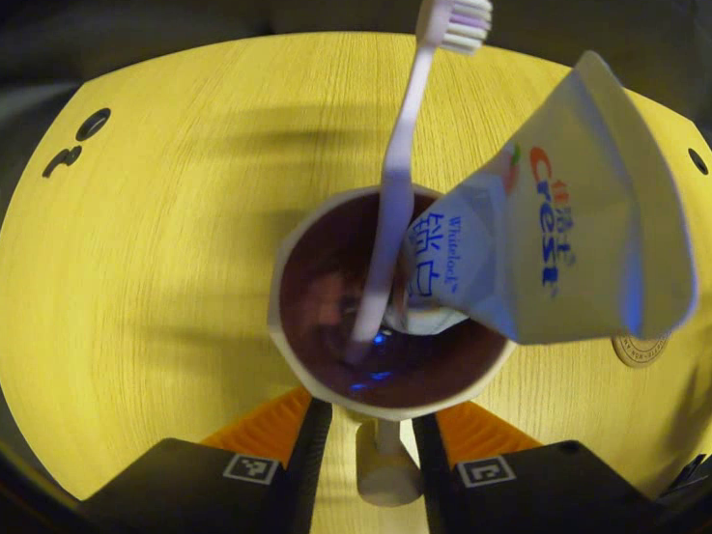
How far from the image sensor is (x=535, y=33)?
0.215 meters

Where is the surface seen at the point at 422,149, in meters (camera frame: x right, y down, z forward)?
(0.048, -0.097, 0.205)

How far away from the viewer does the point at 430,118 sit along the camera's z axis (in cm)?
21.3

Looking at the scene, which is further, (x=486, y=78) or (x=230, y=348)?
(x=486, y=78)

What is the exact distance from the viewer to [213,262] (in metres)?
0.182

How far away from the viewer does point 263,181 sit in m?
0.196

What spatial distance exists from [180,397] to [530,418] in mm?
227

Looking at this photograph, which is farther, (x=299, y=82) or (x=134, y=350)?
(x=299, y=82)

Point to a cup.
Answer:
[300,279]

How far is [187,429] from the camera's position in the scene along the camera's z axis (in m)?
0.152

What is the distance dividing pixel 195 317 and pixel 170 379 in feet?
0.169

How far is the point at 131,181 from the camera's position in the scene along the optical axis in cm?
19.5

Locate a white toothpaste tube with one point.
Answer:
(581, 221)

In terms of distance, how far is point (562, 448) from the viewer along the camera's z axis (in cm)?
5.7

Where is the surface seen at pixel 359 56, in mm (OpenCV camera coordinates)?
(0, -227, 231)

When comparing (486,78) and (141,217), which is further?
(486,78)

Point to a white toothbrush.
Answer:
(402, 154)

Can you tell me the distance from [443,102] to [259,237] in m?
0.192

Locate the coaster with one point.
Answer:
(640, 349)

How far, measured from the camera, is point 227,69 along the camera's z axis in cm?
22.7

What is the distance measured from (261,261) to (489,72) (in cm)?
29.3
